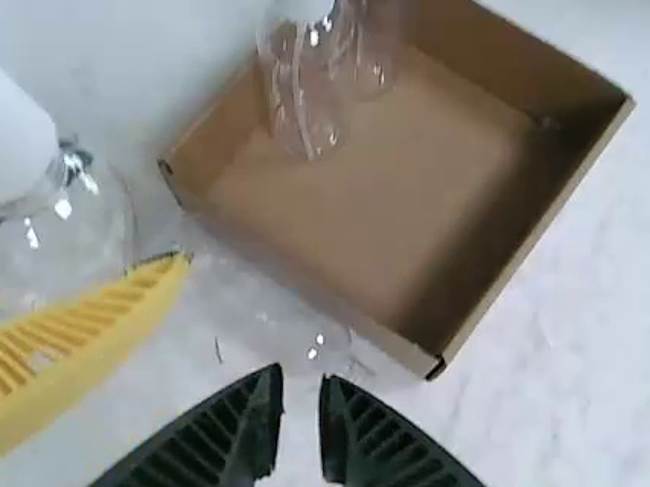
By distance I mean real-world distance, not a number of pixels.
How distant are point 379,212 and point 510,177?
7.0 centimetres

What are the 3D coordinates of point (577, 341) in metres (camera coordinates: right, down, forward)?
(0.121, 0.047, 0.324)

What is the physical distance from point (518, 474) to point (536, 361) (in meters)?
0.053

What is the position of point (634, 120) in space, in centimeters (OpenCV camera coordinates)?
(16.2, -6.4, 36.4)

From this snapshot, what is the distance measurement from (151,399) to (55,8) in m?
0.225

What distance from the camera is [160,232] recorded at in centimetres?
34.4

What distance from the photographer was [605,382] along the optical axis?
0.317 metres

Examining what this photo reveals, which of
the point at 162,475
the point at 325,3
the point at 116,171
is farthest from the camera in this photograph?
the point at 116,171

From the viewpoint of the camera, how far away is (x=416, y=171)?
35.4cm

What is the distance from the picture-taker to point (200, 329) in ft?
1.074

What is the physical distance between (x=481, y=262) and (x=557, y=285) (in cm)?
3.8

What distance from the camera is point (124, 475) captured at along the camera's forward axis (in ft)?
0.321

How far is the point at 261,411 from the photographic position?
12.2cm

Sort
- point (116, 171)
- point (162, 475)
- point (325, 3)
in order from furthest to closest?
point (116, 171) > point (325, 3) > point (162, 475)

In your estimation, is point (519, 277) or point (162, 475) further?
point (519, 277)

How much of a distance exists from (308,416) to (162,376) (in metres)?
0.071

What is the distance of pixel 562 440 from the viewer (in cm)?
30.9

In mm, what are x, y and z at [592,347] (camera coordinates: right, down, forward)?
(127, 50, 323)

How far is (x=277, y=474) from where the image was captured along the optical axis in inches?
12.02

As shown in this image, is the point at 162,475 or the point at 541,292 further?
the point at 541,292

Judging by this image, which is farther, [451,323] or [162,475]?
[451,323]

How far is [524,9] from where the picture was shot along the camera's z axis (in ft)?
1.276

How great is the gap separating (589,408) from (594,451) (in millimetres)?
19
